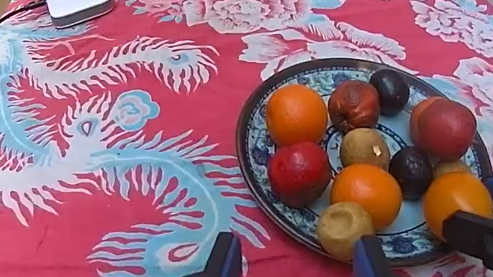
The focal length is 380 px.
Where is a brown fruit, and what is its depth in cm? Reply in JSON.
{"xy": [353, 104], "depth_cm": 20.6}
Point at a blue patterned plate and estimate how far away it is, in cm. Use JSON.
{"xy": [409, 242], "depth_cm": 17.9}
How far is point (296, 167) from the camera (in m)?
0.17
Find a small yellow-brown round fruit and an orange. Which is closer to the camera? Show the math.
Small yellow-brown round fruit: at (343, 222), depth ≈ 15.0 cm
Orange: at (360, 183), depth ≈ 17.0 cm
Depths: 15.0 < 17.0
Answer: small yellow-brown round fruit
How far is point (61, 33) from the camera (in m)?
0.27
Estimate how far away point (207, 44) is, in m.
0.28
